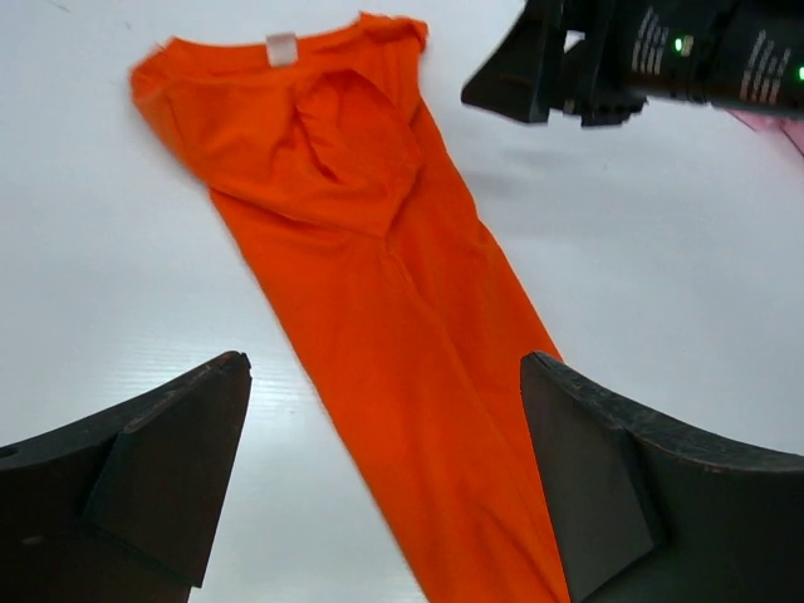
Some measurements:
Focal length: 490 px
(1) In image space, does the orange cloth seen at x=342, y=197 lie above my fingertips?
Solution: Yes.
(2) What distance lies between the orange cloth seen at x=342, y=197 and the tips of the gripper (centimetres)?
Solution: Around 28.6 centimetres to the orange cloth seen at x=342, y=197.
